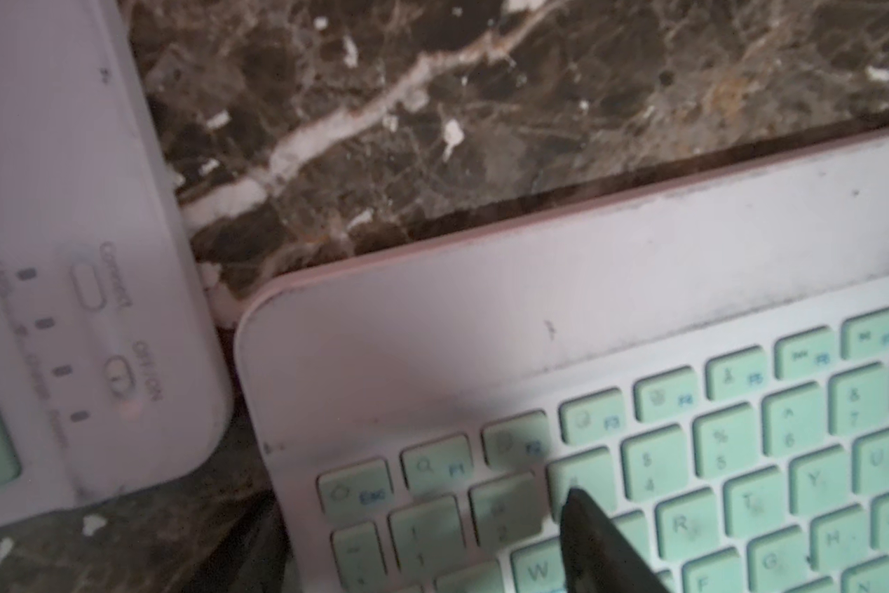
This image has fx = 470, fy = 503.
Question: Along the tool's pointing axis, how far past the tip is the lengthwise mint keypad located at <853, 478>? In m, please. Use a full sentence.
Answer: The forward offset of the lengthwise mint keypad located at <853, 478> from the gripper's fingertips along the gripper's pointing direction is 0.01 m.

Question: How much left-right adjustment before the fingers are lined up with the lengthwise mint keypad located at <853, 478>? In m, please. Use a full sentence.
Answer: The left-right offset of the lengthwise mint keypad located at <853, 478> with respect to the end effector is 0.10 m to the right.

